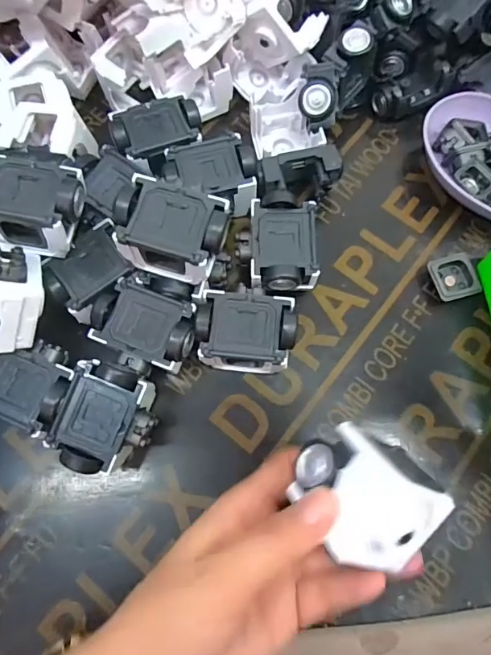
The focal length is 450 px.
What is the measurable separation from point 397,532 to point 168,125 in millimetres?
290

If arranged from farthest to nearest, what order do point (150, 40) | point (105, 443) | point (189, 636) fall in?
point (150, 40) → point (105, 443) → point (189, 636)

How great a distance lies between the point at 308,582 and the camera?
8.53 inches

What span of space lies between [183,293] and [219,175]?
9.0cm

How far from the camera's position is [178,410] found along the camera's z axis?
0.992 feet

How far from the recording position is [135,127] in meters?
0.316

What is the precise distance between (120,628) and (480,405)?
0.249 metres

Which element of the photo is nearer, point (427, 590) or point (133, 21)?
point (427, 590)

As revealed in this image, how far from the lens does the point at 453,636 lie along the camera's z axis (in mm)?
253

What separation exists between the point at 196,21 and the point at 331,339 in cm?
25.3

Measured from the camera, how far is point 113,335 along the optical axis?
0.273 m

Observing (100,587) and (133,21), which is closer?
(100,587)

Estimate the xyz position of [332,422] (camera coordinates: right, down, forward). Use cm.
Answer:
(5.7, 6.2, 29.5)

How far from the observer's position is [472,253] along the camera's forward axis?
12.86 inches

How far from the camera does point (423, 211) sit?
1.109ft

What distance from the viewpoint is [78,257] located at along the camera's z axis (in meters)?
0.289

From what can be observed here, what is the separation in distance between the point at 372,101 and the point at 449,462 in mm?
277

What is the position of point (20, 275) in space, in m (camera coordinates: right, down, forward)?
(-0.126, -0.029, 0.250)

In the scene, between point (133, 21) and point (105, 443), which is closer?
point (105, 443)

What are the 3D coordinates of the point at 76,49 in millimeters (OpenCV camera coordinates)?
(-141, -231, 371)

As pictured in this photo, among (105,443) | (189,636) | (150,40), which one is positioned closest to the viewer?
(189,636)

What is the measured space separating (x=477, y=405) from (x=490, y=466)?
0.039 metres

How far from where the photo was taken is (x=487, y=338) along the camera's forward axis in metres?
0.309
